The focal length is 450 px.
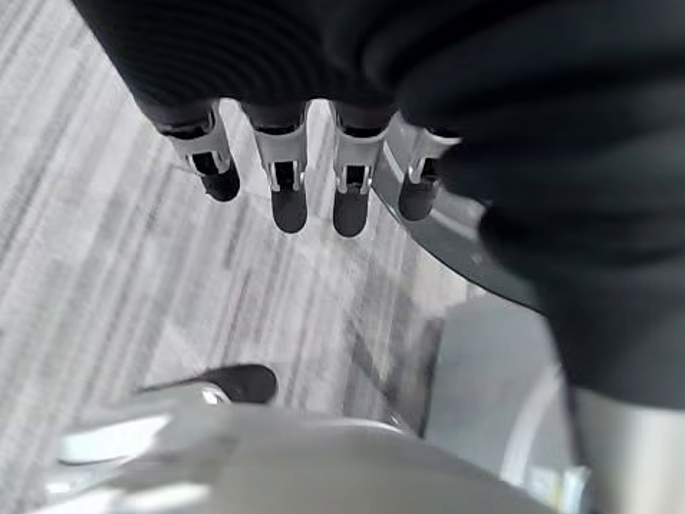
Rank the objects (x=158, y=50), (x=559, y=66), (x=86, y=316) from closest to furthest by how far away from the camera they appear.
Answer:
1. (x=559, y=66)
2. (x=158, y=50)
3. (x=86, y=316)

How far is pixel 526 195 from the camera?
0.072 m

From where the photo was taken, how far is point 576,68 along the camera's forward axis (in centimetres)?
5.5

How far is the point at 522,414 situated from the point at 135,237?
534mm

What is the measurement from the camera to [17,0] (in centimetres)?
64.3

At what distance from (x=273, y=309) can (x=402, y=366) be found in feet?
0.667

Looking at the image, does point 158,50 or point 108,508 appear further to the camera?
point 108,508

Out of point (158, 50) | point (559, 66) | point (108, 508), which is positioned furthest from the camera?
point (108, 508)

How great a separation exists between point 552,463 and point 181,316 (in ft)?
1.529

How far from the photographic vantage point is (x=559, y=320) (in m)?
0.088

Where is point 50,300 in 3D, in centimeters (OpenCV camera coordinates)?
(-36.2, 5.5, 54.9)

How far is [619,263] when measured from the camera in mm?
75

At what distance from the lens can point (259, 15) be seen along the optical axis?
70 millimetres

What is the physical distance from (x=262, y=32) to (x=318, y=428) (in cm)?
10.1

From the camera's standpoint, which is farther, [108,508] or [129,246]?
[129,246]

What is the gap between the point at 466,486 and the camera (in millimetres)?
104

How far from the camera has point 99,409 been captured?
529 mm

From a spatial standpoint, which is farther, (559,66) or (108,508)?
(108,508)

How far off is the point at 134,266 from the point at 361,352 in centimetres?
32.8

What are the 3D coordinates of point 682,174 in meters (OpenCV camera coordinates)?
(0.042, -0.010, 0.058)

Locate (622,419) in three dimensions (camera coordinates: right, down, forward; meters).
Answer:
(0.062, 0.036, 0.100)

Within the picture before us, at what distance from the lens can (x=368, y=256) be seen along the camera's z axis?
67.4 cm

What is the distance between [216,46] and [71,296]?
1.909 feet
